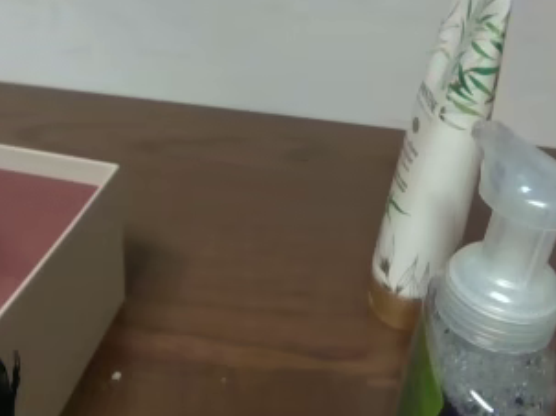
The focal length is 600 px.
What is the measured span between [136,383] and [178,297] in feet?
0.224

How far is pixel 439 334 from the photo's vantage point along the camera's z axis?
0.206m

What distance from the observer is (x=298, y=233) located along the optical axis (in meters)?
0.436

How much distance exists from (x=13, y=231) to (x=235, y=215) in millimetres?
158

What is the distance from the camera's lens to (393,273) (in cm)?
34.1

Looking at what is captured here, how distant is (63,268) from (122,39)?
1.225 feet

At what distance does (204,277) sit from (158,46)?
288mm

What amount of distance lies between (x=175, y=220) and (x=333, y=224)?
11.7cm

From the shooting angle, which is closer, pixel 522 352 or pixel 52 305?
pixel 522 352

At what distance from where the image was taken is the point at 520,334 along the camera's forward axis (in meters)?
0.185

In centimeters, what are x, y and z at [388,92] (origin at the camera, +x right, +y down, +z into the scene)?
(11.0, -11.5, 58.5)

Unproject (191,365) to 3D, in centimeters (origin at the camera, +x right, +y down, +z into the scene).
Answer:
(-4.6, 8.4, 32.2)

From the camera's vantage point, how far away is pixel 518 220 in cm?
17.9

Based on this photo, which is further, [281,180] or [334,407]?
[281,180]

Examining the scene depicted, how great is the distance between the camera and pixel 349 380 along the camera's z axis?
321mm

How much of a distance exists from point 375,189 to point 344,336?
179 millimetres

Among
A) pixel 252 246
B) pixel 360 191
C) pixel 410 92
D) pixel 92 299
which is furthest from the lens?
pixel 410 92

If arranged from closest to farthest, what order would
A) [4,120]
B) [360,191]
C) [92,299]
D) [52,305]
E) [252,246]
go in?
[52,305] < [92,299] < [252,246] < [360,191] < [4,120]

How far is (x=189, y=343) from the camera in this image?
0.336 metres

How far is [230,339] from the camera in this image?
34.1cm

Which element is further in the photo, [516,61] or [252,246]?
[516,61]

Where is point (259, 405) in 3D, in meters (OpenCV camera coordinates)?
(-0.009, 0.100, 0.302)

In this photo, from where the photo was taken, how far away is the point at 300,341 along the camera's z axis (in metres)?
0.343
